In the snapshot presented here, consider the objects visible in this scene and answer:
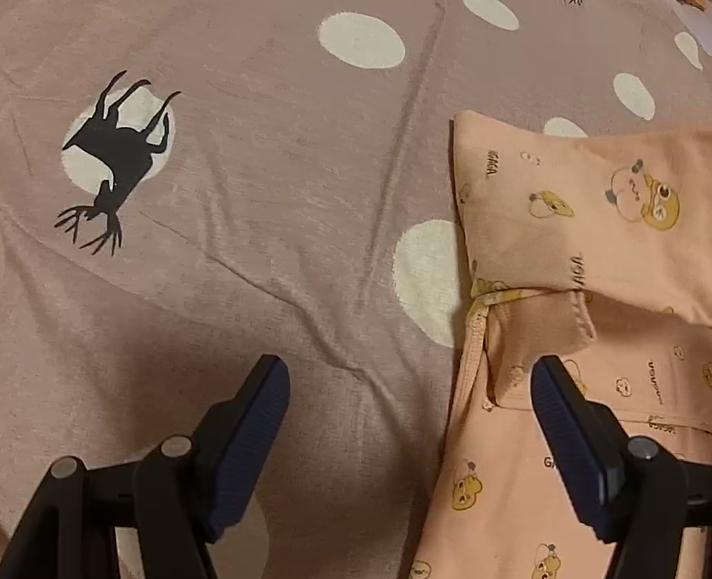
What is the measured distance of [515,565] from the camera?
16.0 cm

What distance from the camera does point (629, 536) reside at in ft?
0.161

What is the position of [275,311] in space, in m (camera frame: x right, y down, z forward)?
(-0.035, 0.010, 0.184)

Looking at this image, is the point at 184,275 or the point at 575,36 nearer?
the point at 184,275

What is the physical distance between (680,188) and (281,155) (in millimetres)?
224

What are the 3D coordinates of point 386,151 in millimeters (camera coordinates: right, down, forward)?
(17, -80, 239)

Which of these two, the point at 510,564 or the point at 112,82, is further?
the point at 112,82

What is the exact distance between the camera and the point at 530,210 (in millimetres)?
212

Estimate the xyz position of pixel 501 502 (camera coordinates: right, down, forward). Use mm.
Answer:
(64, 102, 173)

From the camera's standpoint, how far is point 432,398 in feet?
0.621

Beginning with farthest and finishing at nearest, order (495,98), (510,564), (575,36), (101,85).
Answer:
1. (575,36)
2. (495,98)
3. (101,85)
4. (510,564)

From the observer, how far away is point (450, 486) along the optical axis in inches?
6.62

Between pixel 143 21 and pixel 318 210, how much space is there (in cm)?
19.2

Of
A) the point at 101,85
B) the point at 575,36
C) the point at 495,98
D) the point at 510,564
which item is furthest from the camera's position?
the point at 575,36

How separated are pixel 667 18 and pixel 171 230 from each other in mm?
669

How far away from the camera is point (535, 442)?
0.191 meters

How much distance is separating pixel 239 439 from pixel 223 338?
92 millimetres

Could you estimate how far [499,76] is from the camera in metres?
0.307

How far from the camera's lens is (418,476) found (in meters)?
0.173

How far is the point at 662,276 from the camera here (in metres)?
0.179

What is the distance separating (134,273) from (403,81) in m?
0.213

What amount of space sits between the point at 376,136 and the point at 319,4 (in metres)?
0.141

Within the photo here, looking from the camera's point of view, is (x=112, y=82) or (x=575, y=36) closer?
(x=112, y=82)
